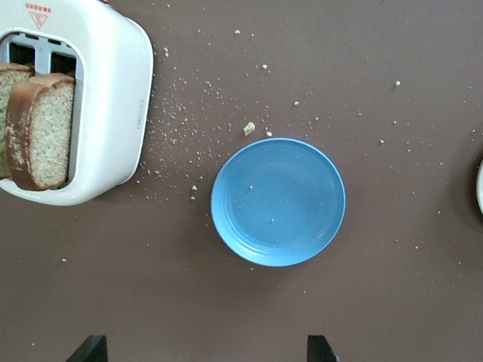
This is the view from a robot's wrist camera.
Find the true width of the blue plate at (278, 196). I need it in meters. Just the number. 0.196
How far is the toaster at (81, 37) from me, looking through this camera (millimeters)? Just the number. 319
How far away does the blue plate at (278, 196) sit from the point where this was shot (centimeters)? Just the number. 51.6
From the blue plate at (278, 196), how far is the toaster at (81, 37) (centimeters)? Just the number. 32.3
